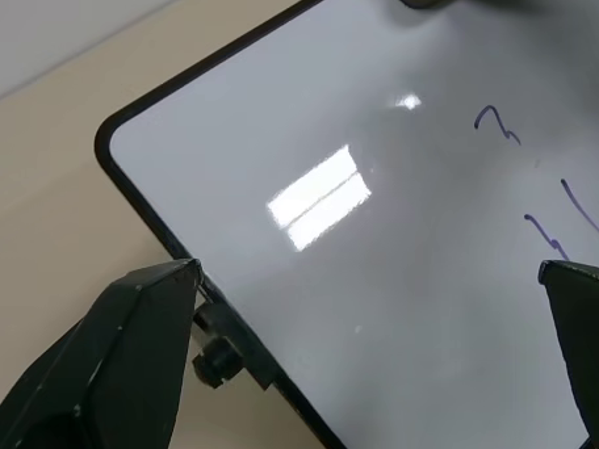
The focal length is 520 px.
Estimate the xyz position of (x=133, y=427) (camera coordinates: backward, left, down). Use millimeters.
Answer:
(-71, 23, 28)

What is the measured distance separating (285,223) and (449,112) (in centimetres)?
7.5

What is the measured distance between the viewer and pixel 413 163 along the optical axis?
6.66 inches

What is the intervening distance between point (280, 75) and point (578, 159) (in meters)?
0.115

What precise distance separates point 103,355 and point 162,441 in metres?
0.024

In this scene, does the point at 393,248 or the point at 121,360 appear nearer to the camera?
the point at 121,360

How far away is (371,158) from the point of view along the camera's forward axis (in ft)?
0.547

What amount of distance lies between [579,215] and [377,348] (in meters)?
0.091

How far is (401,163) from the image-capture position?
6.64 inches

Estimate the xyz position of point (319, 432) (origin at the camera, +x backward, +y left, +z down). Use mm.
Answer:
(-138, -5, 56)

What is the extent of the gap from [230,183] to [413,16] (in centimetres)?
9.6

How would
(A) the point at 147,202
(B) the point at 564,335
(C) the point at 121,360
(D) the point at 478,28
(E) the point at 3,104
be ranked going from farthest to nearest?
(E) the point at 3,104 → (D) the point at 478,28 → (A) the point at 147,202 → (B) the point at 564,335 → (C) the point at 121,360

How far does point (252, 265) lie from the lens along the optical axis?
0.477 ft

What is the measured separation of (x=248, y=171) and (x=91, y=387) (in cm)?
9.7

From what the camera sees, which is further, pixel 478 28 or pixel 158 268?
pixel 478 28

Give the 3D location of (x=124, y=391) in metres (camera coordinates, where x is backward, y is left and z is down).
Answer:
(-0.069, 0.023, 0.022)

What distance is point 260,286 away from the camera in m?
0.144

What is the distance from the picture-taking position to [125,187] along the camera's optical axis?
0.141m

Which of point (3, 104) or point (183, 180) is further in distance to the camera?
point (3, 104)

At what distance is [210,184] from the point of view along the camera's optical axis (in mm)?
147

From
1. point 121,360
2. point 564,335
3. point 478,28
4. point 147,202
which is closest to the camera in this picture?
point 121,360

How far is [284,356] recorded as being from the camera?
5.56 inches

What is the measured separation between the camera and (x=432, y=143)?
0.171m
